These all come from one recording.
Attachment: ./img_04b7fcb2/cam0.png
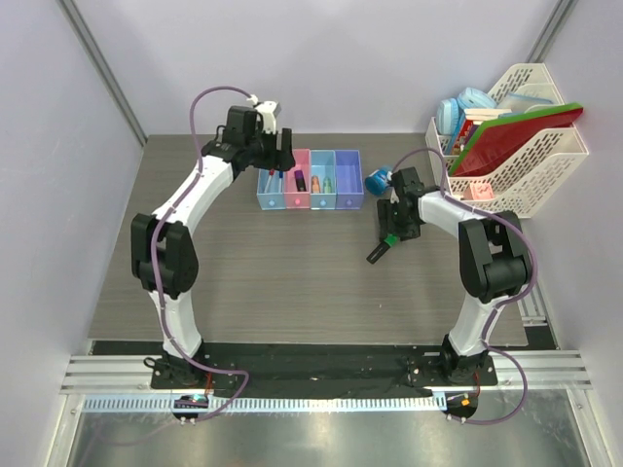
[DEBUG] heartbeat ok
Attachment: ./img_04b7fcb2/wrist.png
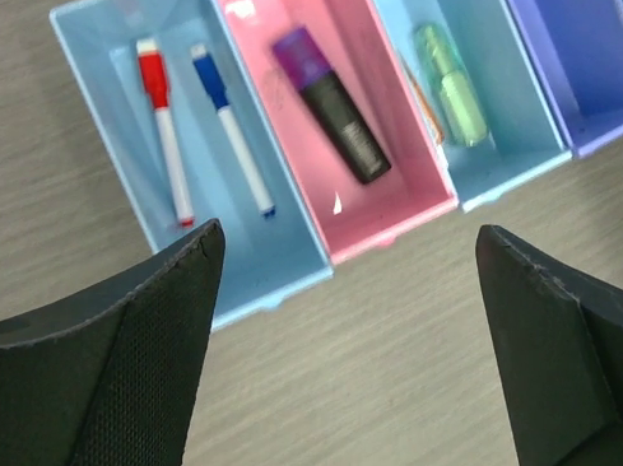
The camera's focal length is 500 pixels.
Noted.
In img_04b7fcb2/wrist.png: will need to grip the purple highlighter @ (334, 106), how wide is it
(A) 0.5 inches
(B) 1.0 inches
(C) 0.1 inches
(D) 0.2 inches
B

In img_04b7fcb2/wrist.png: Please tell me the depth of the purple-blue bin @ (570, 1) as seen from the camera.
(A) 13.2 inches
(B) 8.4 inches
A

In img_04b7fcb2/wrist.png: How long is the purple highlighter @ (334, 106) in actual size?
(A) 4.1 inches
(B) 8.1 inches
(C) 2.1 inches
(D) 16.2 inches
A

